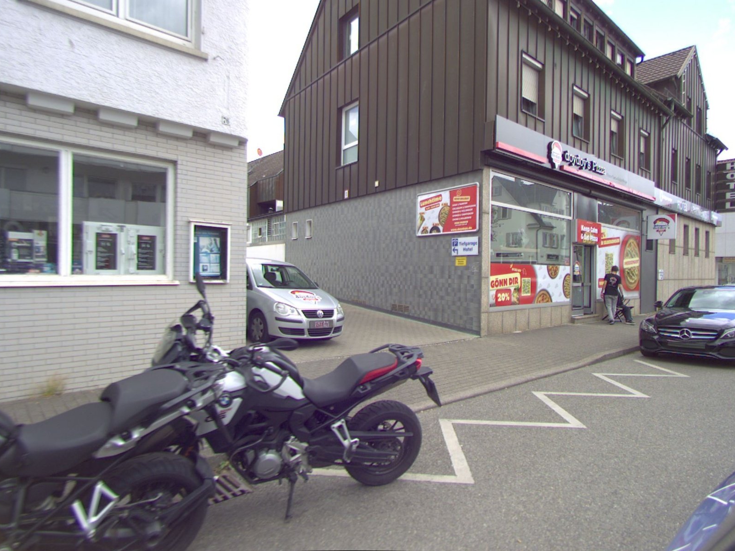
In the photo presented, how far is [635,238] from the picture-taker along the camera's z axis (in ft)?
55.1

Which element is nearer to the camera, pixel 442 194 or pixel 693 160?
pixel 442 194

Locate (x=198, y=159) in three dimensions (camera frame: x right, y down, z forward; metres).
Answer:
(-2.20, -1.46, 5.88)

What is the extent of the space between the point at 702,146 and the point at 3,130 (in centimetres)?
2732

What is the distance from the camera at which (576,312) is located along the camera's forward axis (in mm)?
13510

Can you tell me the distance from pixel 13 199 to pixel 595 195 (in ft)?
48.1

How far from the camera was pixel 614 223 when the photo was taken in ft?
59.9

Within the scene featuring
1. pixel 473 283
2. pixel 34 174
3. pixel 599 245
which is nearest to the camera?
pixel 34 174

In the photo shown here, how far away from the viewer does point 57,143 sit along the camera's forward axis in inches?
193

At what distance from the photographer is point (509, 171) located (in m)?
11.0

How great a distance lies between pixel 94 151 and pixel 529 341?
27.5 ft

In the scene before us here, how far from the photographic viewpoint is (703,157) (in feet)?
74.2

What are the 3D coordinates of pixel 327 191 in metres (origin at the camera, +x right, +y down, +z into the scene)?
(-1.40, -2.80, 15.66)

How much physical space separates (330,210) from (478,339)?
7835 mm

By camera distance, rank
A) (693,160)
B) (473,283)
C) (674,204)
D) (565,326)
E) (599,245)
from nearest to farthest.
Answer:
(473,283)
(565,326)
(599,245)
(674,204)
(693,160)

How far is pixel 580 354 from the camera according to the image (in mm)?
8697

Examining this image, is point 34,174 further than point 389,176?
No

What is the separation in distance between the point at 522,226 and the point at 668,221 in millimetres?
6809

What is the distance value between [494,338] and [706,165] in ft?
67.0

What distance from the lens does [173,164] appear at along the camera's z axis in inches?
227

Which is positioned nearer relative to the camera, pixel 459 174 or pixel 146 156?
pixel 146 156

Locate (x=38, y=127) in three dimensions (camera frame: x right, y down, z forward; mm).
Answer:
(-3462, -1499, 4695)

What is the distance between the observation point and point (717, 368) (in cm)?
799
